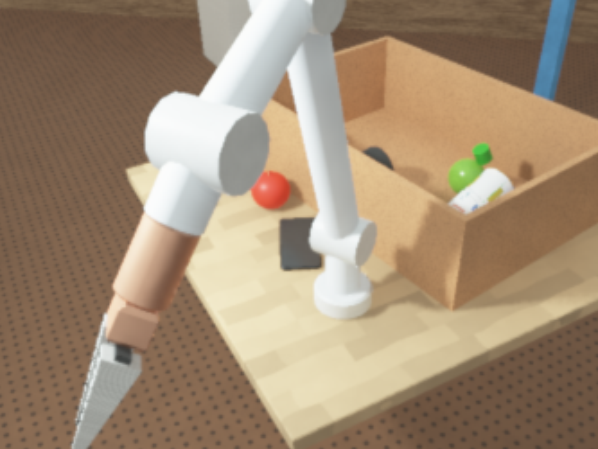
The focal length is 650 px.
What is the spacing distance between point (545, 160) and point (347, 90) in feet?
1.52

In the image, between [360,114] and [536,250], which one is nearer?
[536,250]

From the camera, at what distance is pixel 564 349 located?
1999mm

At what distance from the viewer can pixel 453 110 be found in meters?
1.37

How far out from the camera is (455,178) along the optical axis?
1.20m

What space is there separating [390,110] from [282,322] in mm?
739

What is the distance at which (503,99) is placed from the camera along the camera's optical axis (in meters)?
1.25

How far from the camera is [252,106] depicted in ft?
1.76

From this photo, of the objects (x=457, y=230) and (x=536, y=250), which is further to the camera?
(x=536, y=250)

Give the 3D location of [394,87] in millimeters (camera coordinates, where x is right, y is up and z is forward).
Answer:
(219, 316, 1495)

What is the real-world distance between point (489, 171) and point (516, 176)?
199mm

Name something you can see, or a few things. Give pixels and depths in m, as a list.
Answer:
- phone (297, 245): 1.119 m

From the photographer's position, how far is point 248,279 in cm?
106.2

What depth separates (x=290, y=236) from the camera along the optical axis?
3.742 feet

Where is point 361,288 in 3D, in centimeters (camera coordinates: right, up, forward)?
(9.6, -9.7, 98.2)

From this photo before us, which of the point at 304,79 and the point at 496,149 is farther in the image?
the point at 496,149

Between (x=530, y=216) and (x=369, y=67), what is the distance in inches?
24.21

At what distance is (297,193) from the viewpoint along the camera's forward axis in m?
1.25
